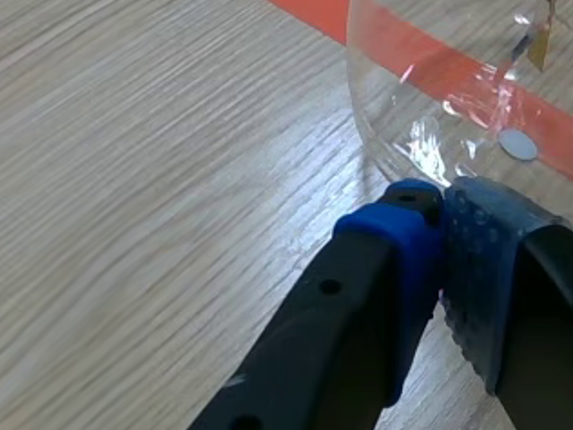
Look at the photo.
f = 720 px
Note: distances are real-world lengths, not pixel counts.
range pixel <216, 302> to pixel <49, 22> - 5.1 inches.
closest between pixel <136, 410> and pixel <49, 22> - Pixel <136, 410>.
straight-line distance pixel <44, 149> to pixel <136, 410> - 3.5 inches.
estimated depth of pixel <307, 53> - 8.9 inches.
